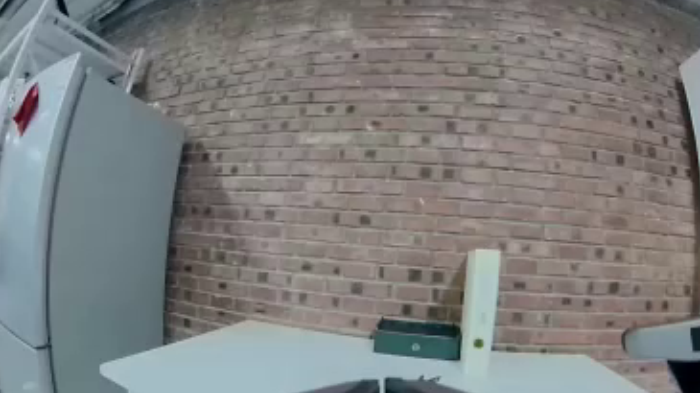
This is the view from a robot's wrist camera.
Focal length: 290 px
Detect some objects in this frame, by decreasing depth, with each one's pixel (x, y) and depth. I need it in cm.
dark green box: [409, 338]; 80.7 cm
white tall box: [482, 267]; 69.6 cm

